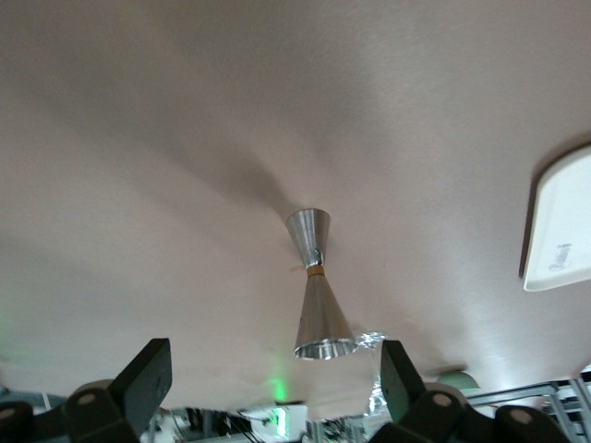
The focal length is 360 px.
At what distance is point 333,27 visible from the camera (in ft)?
0.593

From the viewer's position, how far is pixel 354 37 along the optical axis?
0.187 metres

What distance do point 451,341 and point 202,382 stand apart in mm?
554

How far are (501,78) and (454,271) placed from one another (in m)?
0.285

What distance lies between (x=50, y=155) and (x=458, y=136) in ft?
0.905

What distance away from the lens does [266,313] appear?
0.495 m

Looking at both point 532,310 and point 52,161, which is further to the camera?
point 532,310

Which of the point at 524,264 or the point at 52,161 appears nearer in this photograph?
the point at 52,161

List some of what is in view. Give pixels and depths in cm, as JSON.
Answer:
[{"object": "metal jigger", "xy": [314, 287], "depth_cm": 27.8}]

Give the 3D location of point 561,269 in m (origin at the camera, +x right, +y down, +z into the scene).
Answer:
(0.354, 0.059, 0.476)

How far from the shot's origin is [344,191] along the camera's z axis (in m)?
0.293

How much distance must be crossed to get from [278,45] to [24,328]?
1.577 ft

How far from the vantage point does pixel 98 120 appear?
0.691 feet

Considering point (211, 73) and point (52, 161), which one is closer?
point (211, 73)

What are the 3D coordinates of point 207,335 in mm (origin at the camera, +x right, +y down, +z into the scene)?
(-139, 168, 544)

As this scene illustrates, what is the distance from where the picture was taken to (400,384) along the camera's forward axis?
0.120 meters

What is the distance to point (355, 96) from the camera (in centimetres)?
21.7

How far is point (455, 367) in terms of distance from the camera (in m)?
1.005
